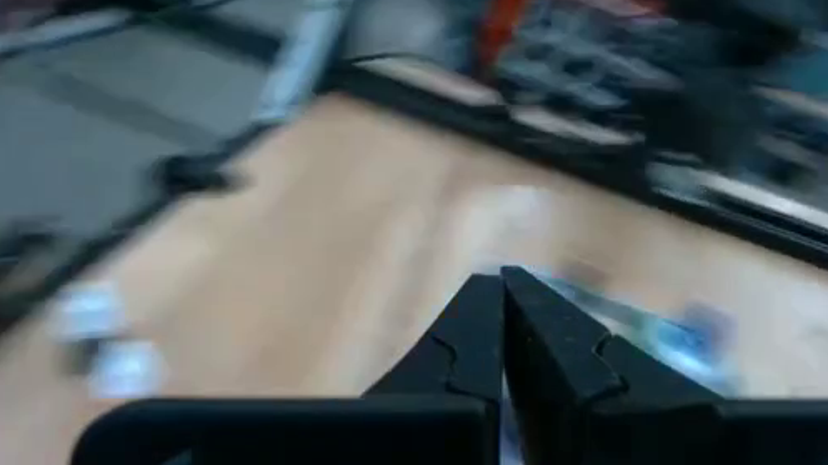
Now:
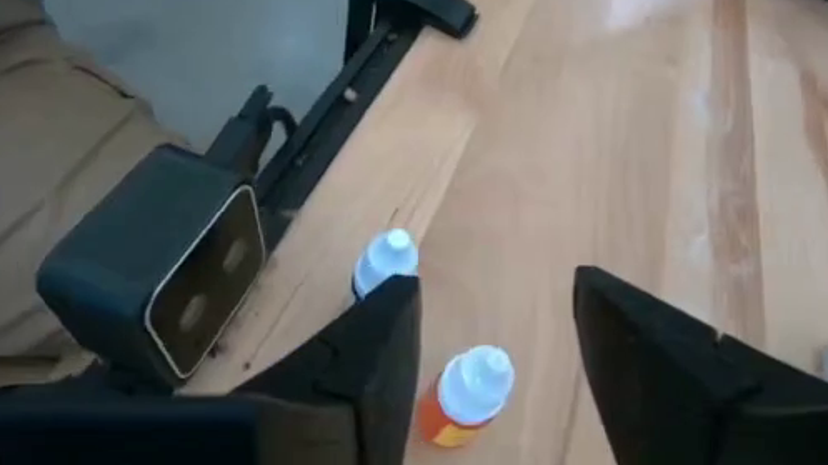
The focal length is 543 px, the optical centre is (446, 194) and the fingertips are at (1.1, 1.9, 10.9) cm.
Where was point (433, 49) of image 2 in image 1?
[199, 206]
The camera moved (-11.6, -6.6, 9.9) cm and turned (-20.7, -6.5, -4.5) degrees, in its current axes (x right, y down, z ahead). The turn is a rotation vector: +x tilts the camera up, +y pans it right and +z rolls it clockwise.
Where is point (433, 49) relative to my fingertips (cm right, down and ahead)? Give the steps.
In image 1: (199, 206)
Lens distortion: small
With the camera's turn undone = (199, 206) rotated by (20.7, 6.5, 4.5) degrees = (265, -12)
Parallax in x = 265 − 433 = -168 px
Pixels from centre = 265 − 446 = -181 px
Depth = (focal length × move right − pixels from centre × move ahead) ÷ parallax = (543 × (-11.6) − (-181) × 9.9) ÷ (-168) = (-6298.8 − (-1791.9)) ÷ (-168) = -4506.9 ÷ (-168) = 26.8 cm
Right of the camera = (x − centre x) × depth ÷ focal length = (433 − 446) × 26.8 ÷ 543 = -0.6 cm
Down from the camera = (y − centre y) × depth ÷ focal length = (49 − 194) × 26.8 ÷ 543 = -7.2 cm
Offset = (right, down, depth) − fingertips = (-0.6, -7.2, 26.8) − (1.1, 1.9, 10.9) = (-1.7, -9.1, 15.9) cm
Is that point where the fingertips would close? no
